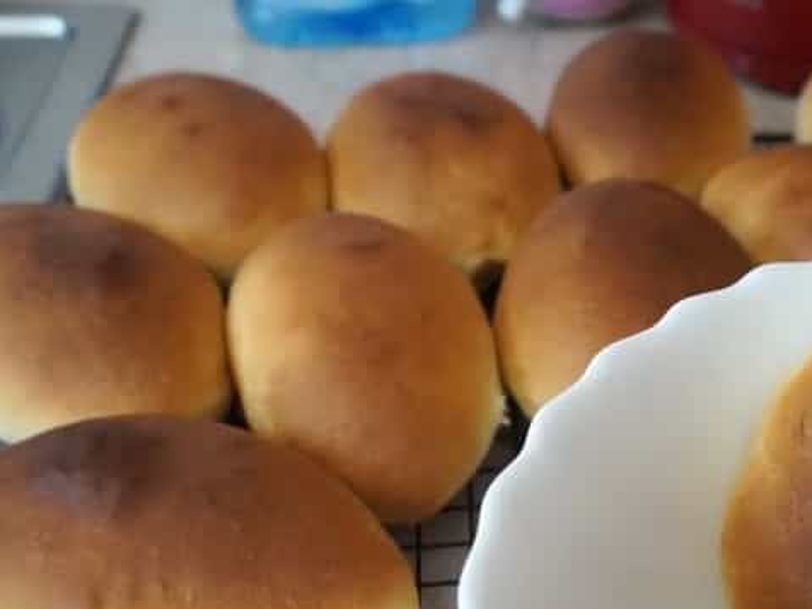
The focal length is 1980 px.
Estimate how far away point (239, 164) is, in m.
0.682
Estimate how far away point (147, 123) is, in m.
0.691
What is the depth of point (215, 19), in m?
0.866
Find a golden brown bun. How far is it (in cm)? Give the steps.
Position in the image: (365, 359)
Opposite edges: (273, 239), (461, 485)
Size in the image = √((461 − 273)² + (485 − 239)²) = 310 px
Physical size ≈ 9.5 cm
Depth = focal length × physical size / size in the image = 1980 × 9.5 / 310 = 60.7 cm
